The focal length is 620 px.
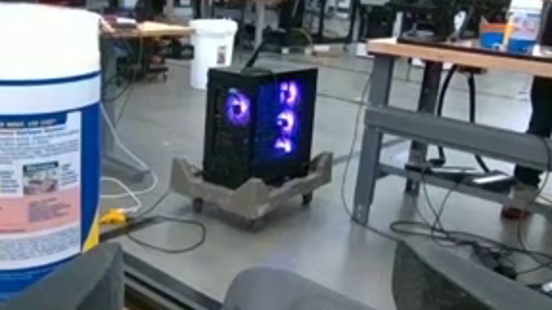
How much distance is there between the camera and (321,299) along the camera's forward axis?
1.156 ft

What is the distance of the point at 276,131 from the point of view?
2.938 m

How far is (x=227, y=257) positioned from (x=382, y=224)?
0.834m

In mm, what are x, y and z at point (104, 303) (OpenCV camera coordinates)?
(-25, 22, 89)

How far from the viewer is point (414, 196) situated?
11.182ft

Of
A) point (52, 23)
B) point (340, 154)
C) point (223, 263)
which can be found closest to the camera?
point (52, 23)

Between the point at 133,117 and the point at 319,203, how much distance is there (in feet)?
5.527

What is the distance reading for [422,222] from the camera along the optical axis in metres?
3.068

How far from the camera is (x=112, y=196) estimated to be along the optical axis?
3.013m

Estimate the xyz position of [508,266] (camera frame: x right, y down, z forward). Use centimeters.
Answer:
(93.0, 45.5, 265.5)

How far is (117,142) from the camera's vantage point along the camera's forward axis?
11.770ft

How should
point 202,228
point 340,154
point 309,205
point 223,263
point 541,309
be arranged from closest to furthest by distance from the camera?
point 541,309, point 223,263, point 202,228, point 309,205, point 340,154

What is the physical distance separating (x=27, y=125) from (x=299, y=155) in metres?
2.820

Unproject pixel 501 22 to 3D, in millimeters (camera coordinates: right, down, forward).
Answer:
(792, -476, 2338)

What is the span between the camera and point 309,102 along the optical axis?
10.197 ft

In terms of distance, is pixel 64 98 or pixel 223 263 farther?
pixel 223 263

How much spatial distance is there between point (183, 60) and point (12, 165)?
548.3 centimetres

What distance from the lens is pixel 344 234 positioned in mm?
2851

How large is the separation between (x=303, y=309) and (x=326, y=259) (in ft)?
7.451

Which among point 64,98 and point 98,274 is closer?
point 98,274

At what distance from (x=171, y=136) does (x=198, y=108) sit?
2.730 feet

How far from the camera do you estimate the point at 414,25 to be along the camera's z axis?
2588 mm

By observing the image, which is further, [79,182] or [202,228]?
[202,228]
